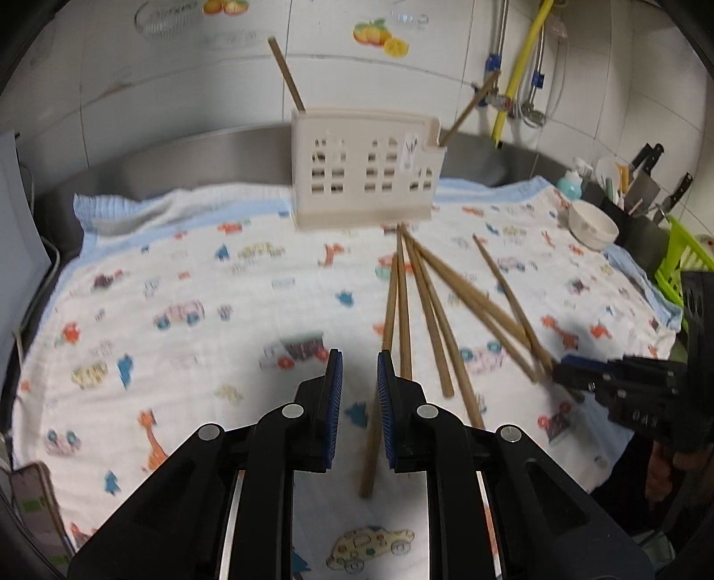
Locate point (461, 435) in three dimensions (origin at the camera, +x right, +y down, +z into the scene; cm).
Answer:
(2.8, 4.1, 6.5)

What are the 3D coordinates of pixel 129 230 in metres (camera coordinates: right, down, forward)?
(-0.332, -0.083, 0.287)

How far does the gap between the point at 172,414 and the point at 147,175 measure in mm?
332

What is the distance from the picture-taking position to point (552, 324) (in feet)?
0.80

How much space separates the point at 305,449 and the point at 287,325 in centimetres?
15.6

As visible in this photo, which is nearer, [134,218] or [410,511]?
[410,511]

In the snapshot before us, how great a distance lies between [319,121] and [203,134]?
0.18 meters

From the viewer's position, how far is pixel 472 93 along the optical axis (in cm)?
41.4

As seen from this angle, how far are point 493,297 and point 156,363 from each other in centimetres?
31.9

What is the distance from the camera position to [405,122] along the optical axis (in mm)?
262

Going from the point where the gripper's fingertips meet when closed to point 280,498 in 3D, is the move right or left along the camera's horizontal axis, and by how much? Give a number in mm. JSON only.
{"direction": "left", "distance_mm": 18}

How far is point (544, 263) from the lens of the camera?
0.34 meters

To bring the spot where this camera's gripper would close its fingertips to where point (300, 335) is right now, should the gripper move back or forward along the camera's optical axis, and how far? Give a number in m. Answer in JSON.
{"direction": "forward", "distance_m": 0.080}

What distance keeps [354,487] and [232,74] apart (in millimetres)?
468

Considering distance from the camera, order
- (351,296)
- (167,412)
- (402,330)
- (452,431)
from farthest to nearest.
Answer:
(351,296), (402,330), (167,412), (452,431)

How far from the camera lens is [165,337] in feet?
0.62

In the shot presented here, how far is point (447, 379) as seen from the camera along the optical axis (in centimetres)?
19.0

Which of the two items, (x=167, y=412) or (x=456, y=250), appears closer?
(x=167, y=412)

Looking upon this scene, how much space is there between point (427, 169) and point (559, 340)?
25.5 cm

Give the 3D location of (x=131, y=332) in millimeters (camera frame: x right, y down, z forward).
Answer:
(-207, 40, 183)

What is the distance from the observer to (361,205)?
324 millimetres

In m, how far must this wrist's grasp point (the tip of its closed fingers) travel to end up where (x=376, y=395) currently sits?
0.06

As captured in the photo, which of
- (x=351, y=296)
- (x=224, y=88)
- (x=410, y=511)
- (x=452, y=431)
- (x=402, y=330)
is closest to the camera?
(x=452, y=431)

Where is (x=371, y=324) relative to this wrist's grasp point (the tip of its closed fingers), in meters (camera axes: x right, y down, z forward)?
(0.010, -0.005, 0.097)

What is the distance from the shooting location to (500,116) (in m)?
0.46

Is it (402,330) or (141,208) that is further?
(141,208)

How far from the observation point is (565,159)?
0.50 meters
